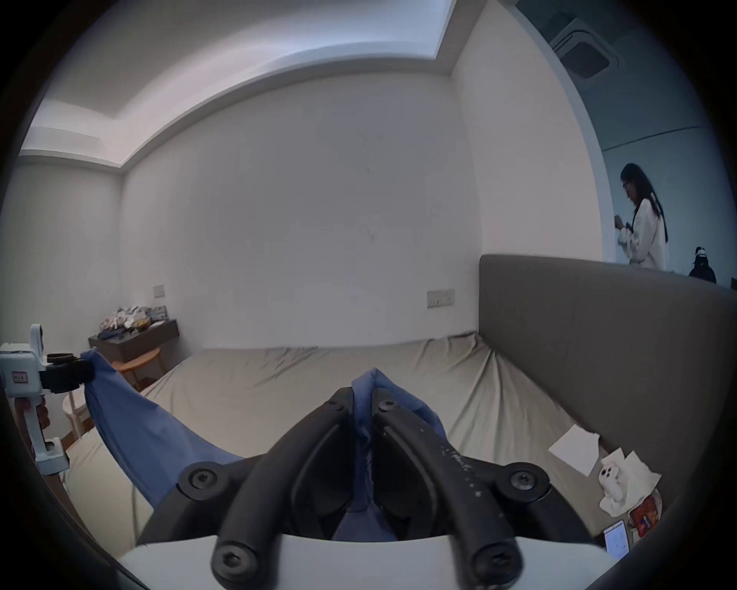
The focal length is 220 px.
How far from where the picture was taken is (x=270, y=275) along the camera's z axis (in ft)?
4.124

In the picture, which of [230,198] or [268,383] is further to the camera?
[230,198]

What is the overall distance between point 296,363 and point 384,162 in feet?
4.131

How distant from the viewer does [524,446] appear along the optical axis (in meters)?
0.425

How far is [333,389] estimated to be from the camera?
87.9 centimetres

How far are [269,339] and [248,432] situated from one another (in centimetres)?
79.2

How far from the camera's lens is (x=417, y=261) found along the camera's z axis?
4.058 ft

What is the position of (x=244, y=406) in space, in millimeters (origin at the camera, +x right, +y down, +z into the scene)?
(-520, 467, 742)

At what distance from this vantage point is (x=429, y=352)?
1.135 meters

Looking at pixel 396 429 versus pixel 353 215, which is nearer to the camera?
pixel 396 429

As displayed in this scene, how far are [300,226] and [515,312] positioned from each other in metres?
1.226

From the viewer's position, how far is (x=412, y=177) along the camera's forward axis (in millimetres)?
1147

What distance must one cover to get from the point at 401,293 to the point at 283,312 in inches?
29.09

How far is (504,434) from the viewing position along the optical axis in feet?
1.631

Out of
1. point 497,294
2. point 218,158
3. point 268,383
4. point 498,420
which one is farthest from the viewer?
point 218,158

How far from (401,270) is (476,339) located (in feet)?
2.049

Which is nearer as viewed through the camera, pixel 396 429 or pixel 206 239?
pixel 396 429

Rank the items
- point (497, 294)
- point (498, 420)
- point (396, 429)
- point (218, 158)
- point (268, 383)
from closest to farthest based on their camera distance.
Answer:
point (396, 429), point (498, 420), point (268, 383), point (497, 294), point (218, 158)

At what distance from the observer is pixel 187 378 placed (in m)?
0.915

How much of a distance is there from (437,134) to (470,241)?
2.360 ft

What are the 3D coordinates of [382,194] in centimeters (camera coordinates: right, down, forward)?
(8.2, -58.4, 117.0)

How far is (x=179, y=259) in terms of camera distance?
1232 mm

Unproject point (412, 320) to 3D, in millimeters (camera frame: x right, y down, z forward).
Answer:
(265, 154, 1298)
